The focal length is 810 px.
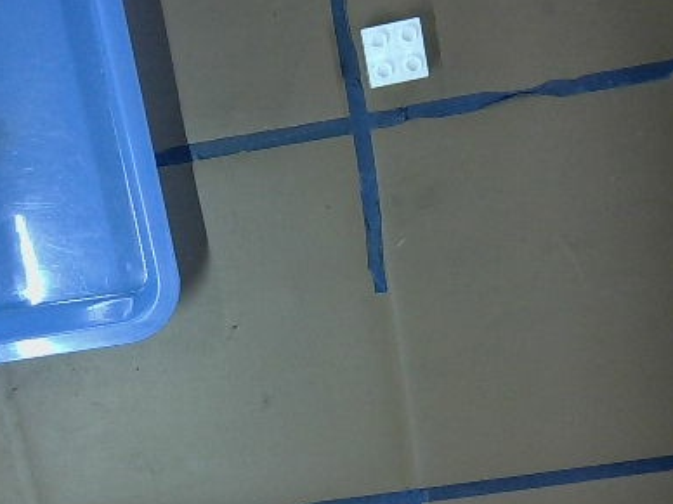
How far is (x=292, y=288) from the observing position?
0.484 meters

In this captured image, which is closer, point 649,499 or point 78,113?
point 78,113

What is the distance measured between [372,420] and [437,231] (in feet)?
0.413

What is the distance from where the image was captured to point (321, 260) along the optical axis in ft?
1.576

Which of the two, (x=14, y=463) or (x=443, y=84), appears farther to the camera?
(x=14, y=463)

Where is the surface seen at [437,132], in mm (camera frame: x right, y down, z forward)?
(57, -68, 464)

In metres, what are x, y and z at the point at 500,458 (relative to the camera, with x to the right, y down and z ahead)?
(0.102, 0.129, 0.511)

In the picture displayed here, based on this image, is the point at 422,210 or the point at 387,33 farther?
the point at 422,210

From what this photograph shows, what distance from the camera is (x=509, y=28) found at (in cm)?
45.2

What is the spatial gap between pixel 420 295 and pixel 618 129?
0.476 feet

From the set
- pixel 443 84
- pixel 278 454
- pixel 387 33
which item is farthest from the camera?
pixel 278 454

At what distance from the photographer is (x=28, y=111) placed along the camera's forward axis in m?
0.458

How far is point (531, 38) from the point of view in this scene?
0.453 meters

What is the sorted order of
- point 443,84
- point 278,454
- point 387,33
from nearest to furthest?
point 387,33, point 443,84, point 278,454

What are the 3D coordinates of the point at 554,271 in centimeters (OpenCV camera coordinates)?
(12.7, 1.1, 48.3)

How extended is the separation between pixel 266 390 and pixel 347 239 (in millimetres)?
108

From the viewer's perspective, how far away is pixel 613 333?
492mm

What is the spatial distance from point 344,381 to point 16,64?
26.9 cm

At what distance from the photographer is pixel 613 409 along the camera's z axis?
1.652 ft

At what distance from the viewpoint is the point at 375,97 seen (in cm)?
45.9

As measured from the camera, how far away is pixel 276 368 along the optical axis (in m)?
0.496

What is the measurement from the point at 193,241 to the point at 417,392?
16.5 centimetres

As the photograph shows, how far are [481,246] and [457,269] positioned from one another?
0.76 inches
